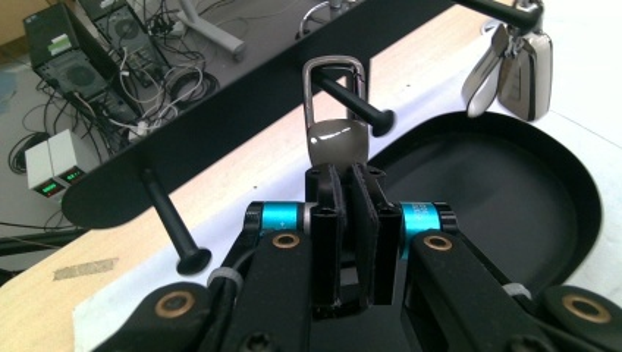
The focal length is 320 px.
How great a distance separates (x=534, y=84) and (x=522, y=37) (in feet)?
0.096

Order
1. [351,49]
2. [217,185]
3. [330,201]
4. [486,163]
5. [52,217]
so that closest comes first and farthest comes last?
[330,201]
[351,49]
[486,163]
[217,185]
[52,217]

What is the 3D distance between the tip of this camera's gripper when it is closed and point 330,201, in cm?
2.5

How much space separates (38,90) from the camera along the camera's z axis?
1593mm

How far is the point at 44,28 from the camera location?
45.33 inches

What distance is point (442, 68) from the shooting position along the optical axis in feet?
1.163

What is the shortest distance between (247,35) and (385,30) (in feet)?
5.068

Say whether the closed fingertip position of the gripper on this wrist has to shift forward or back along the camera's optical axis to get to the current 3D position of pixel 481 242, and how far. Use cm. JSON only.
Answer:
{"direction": "forward", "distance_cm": 13.7}

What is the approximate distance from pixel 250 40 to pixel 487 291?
1602 millimetres

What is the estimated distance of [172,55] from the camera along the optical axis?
1.516 metres

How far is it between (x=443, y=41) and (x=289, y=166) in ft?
0.854

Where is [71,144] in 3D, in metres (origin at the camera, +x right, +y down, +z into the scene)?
(-0.844, -0.112, 1.110)

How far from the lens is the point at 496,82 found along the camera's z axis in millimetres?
212

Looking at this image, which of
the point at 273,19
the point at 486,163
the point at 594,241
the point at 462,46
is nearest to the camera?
the point at 594,241

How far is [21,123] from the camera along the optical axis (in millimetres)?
1475

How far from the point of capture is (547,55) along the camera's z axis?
7.02 inches

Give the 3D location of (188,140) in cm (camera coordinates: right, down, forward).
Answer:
(-4.0, -1.2, 10.5)

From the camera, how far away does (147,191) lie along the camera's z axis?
9.9cm

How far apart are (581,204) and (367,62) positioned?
0.225 meters

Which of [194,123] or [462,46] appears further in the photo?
[462,46]

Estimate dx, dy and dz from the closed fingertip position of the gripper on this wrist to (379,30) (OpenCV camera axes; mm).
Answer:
(17, -64, 10)

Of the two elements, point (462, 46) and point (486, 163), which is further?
point (462, 46)

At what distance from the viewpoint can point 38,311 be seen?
0.303 m

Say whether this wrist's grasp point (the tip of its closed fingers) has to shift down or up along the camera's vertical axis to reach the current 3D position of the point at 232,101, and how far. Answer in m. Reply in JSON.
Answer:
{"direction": "up", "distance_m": 0.032}

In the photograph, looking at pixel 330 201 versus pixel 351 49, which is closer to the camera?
pixel 330 201

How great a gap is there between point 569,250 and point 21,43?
239.8 cm

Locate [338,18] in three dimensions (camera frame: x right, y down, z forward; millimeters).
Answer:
(9, -55, 111)
